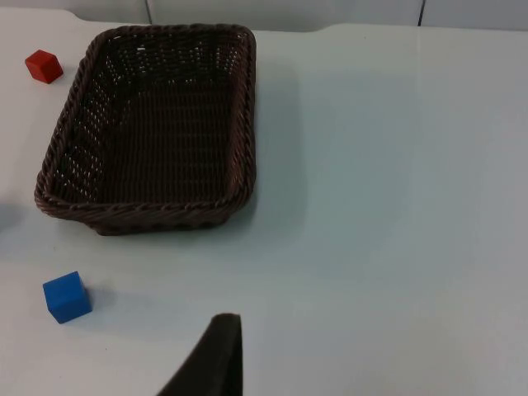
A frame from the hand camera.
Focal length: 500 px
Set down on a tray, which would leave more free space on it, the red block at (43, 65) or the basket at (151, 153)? the red block
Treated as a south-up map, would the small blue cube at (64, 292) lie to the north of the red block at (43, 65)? yes
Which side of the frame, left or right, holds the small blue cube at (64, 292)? left
